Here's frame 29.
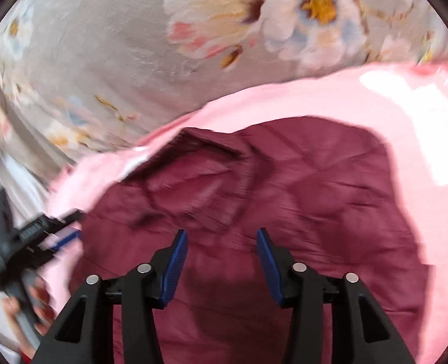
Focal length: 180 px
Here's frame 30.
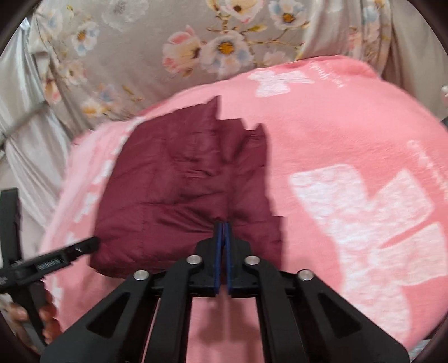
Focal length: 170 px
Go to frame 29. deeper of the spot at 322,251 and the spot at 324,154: The spot at 324,154.
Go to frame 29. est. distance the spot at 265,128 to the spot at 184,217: 14.9 centimetres.
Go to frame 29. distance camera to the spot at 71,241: 20.5 centimetres.
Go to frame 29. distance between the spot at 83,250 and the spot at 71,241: 8.0 centimetres.
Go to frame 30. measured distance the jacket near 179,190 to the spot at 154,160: 6.0 centimetres.
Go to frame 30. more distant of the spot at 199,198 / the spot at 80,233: The spot at 80,233.
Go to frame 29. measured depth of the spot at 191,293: 15.2 centimetres.
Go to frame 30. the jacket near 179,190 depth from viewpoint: 17.3 centimetres.
